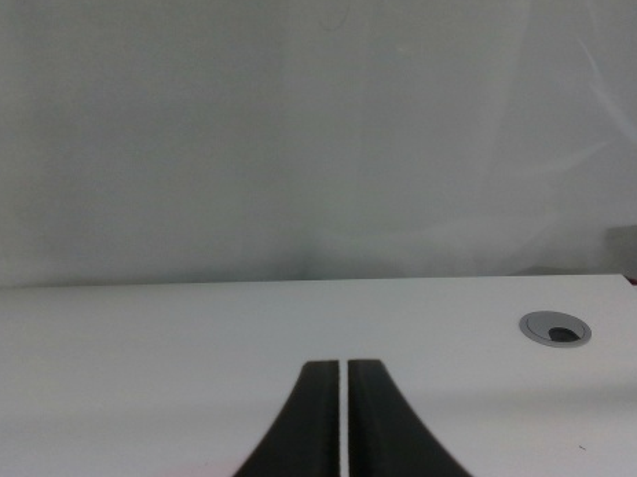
<question>Which is closest to the camera between the point at (614, 257) and the point at (15, 327)?
(1) the point at (614, 257)
(2) the point at (15, 327)</question>
<answer>(2) the point at (15, 327)</answer>
<question>camera-to-point at (47, 311) minus camera-to-point at (486, 385)?
(1) 10.2 centimeters
(2) 21.2 centimeters
(3) 14.7 centimeters</question>
<answer>(1) 10.2 centimeters</answer>
<question>Say how far the point at (47, 311) is from the point at (486, 385).
(1) 38.2 centimeters
(2) 24.3 centimeters</question>
<answer>(1) 38.2 centimeters</answer>
<question>What's the depth of the point at (416, 138) in this frame?
(1) 119.3 centimeters
(2) 59.3 centimeters</question>
<answer>(2) 59.3 centimeters</answer>
<question>What's the camera's distance to the point at (65, 307)?
(1) 56.5 centimeters
(2) 39.1 centimeters</question>
<answer>(1) 56.5 centimeters</answer>
